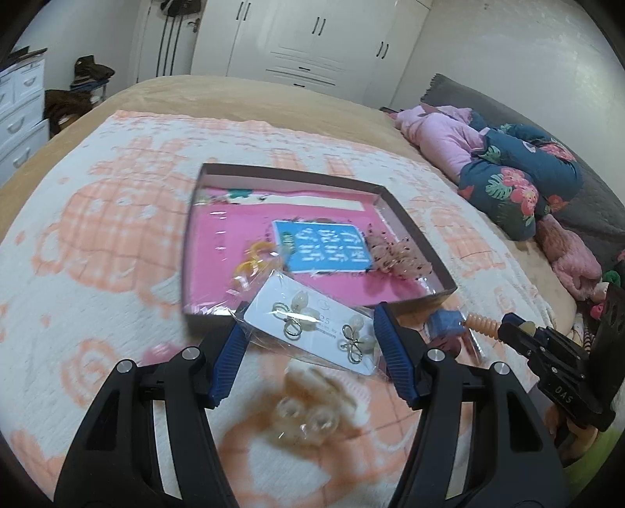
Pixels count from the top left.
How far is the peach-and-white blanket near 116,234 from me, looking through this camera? 8.2 inches
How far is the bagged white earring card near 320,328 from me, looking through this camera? 4.2 inches
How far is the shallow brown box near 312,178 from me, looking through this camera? 14.3 inches
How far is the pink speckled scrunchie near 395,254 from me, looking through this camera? 11.6 inches
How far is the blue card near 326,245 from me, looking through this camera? 11.7 inches
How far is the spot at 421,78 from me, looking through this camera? 80.5 inches
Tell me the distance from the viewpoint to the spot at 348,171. 18.9 inches
